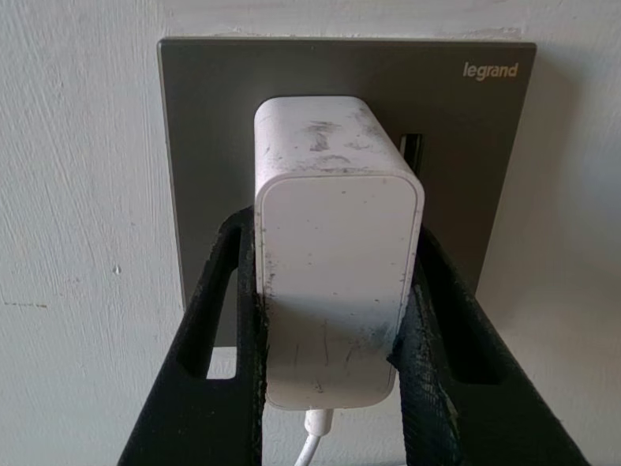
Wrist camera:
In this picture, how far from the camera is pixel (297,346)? 10.8 cm.
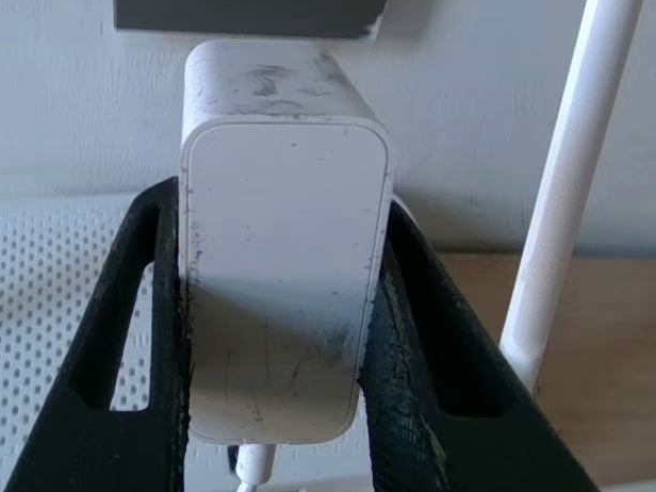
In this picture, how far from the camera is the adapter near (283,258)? 10.1 cm.
